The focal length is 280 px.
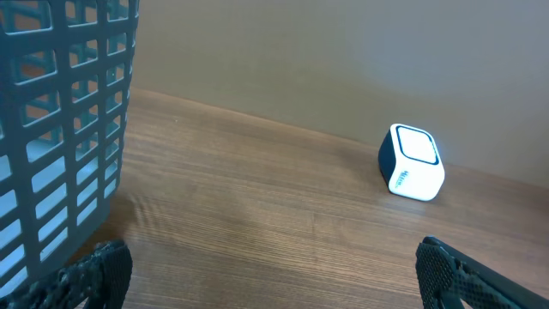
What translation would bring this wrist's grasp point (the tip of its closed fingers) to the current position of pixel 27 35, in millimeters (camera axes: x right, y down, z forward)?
(-112, -88, 30)

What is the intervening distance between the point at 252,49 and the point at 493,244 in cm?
53.8

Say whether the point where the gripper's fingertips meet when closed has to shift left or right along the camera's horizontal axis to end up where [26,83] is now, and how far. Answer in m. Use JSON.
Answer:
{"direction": "left", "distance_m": 0.119}

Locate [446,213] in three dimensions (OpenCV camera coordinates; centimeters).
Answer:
(29.1, 9.9, 47.2)

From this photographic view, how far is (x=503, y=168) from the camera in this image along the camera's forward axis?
65.5 cm

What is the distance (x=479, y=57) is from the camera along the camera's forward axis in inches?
21.23

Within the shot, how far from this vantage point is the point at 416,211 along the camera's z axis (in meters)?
0.456

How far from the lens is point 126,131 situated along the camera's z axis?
0.451 m

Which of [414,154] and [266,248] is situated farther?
[414,154]

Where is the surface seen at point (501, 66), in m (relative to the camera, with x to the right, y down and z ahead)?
(0.446, -0.176, 0.544)

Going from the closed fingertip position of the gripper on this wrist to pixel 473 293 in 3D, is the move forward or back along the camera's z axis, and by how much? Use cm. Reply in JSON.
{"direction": "back", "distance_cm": 2.7}

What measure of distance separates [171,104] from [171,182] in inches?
10.25

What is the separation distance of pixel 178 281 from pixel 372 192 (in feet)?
1.105

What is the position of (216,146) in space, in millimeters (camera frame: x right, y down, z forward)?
(-103, -16, 481)

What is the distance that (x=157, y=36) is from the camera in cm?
55.8

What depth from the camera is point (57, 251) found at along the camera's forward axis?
21.4cm

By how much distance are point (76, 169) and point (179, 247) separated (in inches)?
5.29

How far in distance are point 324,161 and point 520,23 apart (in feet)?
1.441

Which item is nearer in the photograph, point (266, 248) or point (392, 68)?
point (266, 248)

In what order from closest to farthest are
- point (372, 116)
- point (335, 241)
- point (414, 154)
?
point (335, 241), point (414, 154), point (372, 116)

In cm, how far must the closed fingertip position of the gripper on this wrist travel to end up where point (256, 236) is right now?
24.4

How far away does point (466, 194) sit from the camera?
548 millimetres

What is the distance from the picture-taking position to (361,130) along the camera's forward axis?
2.070 feet

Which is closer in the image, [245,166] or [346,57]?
[245,166]

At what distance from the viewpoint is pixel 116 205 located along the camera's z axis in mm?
319

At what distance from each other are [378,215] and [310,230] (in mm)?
127

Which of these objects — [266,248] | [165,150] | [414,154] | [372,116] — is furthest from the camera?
[372,116]
